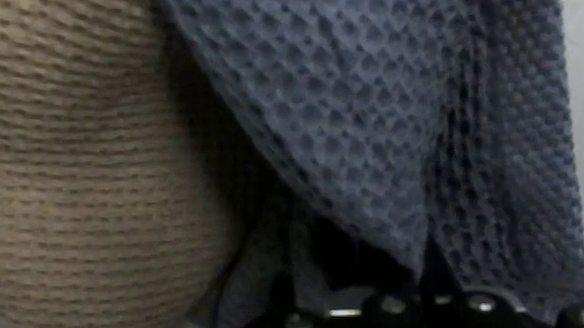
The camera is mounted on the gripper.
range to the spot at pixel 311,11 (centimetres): 13.5
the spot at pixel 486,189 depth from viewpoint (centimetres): 16.4
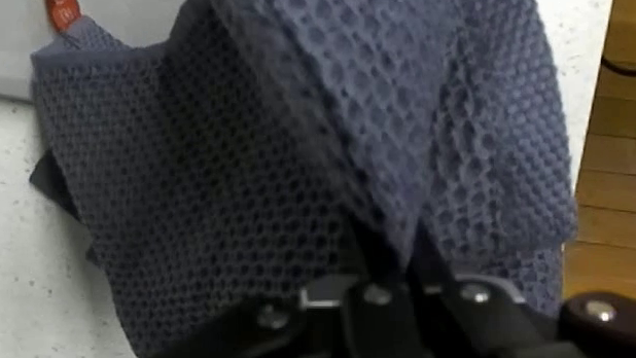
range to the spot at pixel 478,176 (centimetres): 16.6
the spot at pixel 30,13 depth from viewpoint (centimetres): 35.1
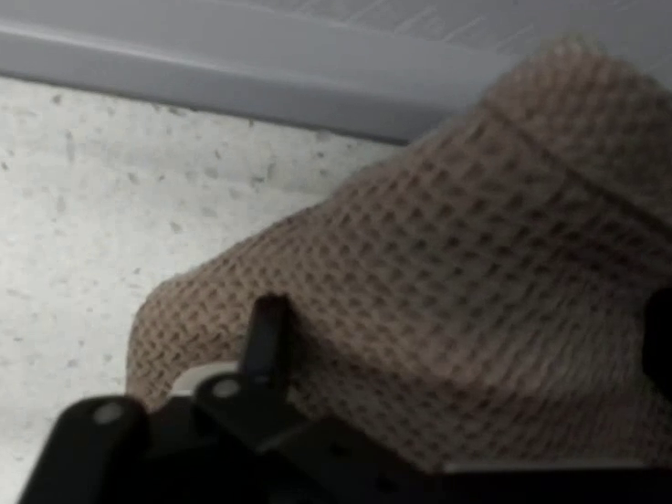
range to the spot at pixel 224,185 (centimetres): 17.4
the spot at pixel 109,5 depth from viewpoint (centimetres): 14.5
